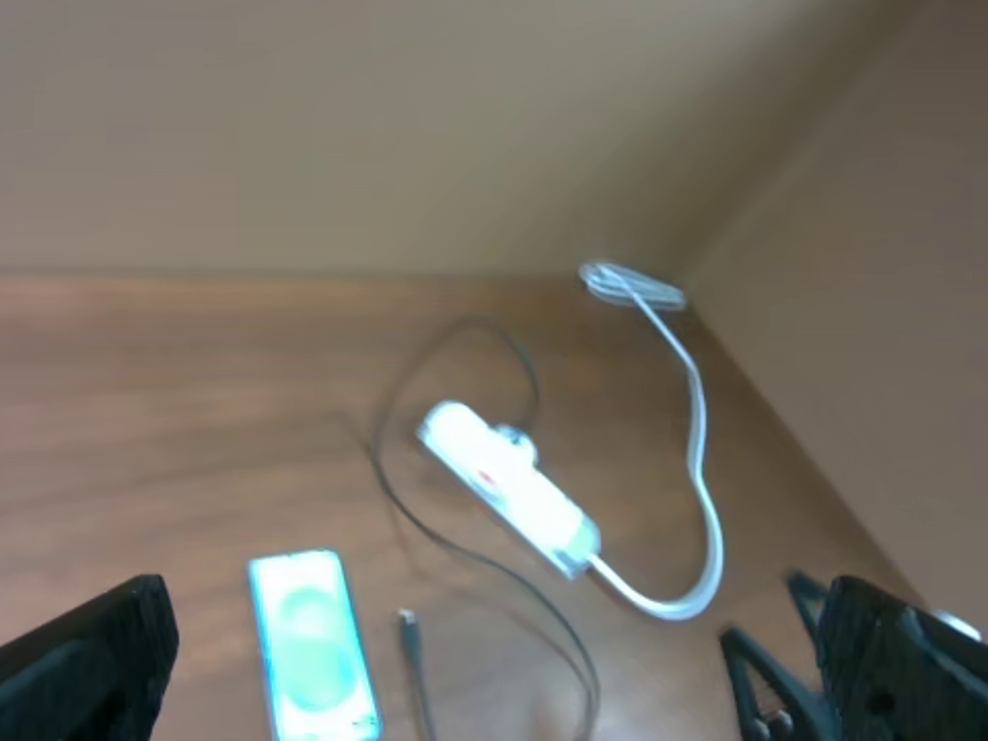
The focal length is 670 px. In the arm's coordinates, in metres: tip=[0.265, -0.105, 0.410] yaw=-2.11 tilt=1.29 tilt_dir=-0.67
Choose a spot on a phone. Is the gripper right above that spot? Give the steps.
Phone: pixel (318, 669)
Spot straight below the gripper: below the picture
Offset right in the picture: about 0.054 m
Offset up in the picture: about 0.153 m
Picture right, in the arm's axes = (cos(yaw), sin(yaw)) = (cos(-2.11), sin(-2.11)) = (-0.513, -0.858)
Picture up, in the arm's axes = (-sin(yaw), cos(yaw)) = (0.858, -0.513)
Move = offset right * picture right + offset up * picture up = 0.054 * (-0.513, -0.858) + 0.153 * (0.858, -0.513) = (0.104, -0.125) m
Goal = tip + move = (0.265, -0.105) + (0.104, -0.125) = (0.369, -0.230) m
Distance to move = sqrt(0.104^2 + (-0.125)^2) = 0.163 m
Lined up (within 0.02 m)? 0.163 >= 0.02, so no
